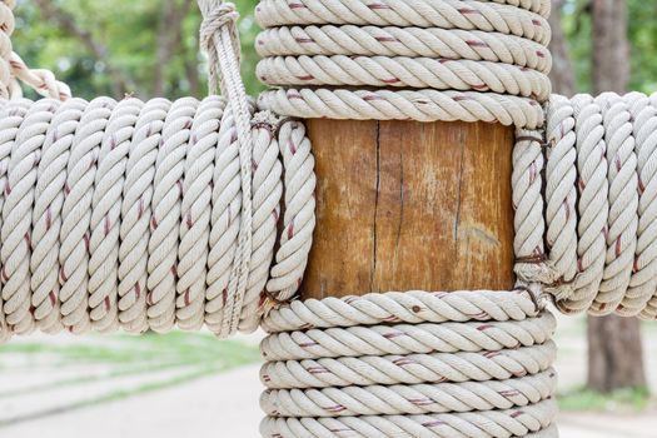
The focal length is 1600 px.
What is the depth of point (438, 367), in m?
1.29
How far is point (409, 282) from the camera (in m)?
1.33
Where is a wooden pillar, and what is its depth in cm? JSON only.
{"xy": [412, 208], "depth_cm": 132.3}
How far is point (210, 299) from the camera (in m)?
1.32
